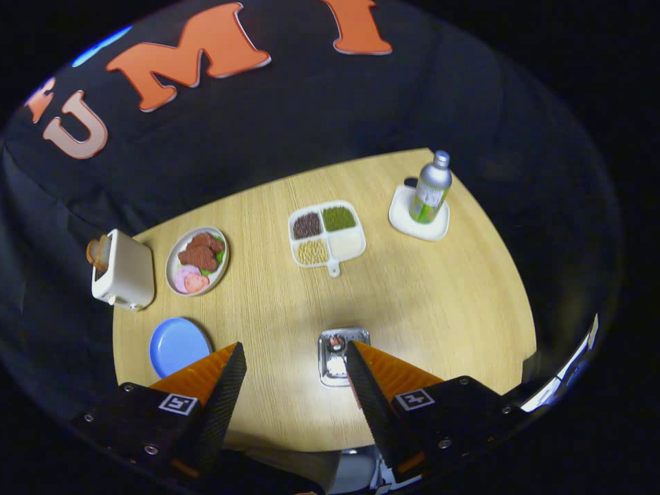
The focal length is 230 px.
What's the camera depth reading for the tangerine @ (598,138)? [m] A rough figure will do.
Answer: There isn't a tangerine in this view.
What's the camera depth reading for the point at (112,201)? [m] A rough figure will do.
Answer: roughly 0.49 meters
